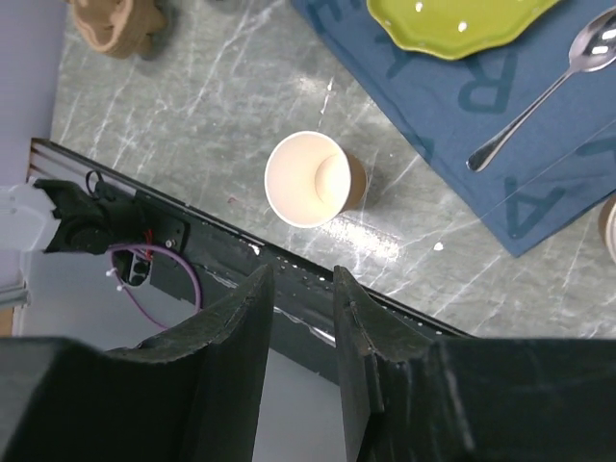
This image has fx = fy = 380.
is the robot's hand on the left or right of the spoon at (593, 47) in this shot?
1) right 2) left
2
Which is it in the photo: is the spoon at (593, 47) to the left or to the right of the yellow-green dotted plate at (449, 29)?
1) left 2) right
2
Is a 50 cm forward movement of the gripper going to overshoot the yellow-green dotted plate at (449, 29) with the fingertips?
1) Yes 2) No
1
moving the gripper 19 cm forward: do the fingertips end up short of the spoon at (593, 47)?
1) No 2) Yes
2
